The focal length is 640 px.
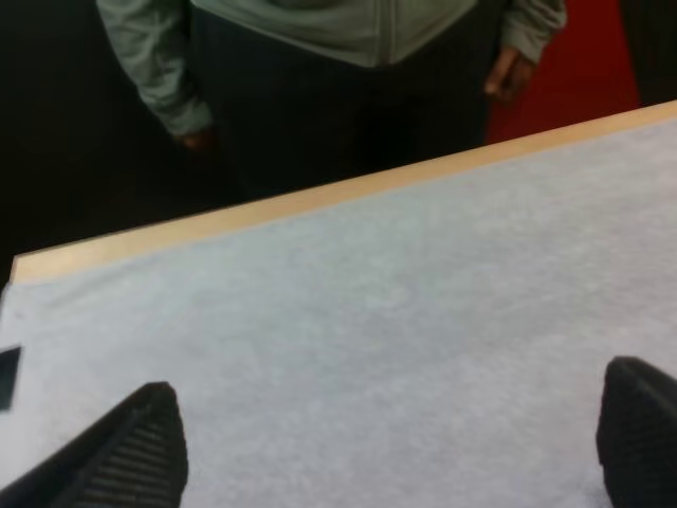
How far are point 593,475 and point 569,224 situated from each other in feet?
0.903

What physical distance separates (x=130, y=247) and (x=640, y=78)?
0.818 meters

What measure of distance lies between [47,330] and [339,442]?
0.321 meters

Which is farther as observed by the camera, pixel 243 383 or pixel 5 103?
pixel 5 103

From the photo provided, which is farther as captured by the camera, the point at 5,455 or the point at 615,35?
the point at 615,35

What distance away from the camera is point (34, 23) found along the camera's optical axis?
2.992ft

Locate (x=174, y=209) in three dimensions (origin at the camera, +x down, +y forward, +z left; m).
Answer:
(-0.101, 1.155, 0.318)

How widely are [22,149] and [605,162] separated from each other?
86.0 cm

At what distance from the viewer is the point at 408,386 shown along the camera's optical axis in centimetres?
52.9

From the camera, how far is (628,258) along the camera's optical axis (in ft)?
1.973

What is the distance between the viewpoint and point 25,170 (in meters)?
1.050

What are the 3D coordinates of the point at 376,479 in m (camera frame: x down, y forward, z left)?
(0.155, 0.469, -0.017)

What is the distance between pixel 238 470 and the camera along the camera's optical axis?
486 millimetres

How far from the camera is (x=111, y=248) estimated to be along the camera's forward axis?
71.7 cm

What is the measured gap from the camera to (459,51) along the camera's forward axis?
764 millimetres

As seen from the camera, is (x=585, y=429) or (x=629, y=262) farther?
(x=629, y=262)

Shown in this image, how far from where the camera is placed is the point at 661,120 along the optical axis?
2.463 ft
